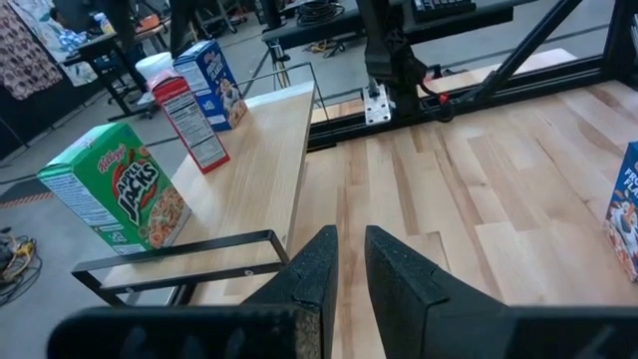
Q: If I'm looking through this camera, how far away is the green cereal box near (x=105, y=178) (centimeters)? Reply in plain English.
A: The estimated depth of the green cereal box near (x=105, y=178) from the camera is 27.4cm.
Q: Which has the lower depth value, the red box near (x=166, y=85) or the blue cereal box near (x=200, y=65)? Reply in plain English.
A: Between the red box near (x=166, y=85) and the blue cereal box near (x=200, y=65), the lens is nearest to the red box.
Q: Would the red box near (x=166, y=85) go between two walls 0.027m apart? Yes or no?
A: no
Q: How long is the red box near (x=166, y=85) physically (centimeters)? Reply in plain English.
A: Taking its longest dimension, the red box near (x=166, y=85) measures about 13.3cm.
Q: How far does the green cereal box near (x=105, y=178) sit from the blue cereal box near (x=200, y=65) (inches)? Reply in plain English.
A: Taking depth into account, the blue cereal box near (x=200, y=65) and the green cereal box near (x=105, y=178) are 9.8in apart.
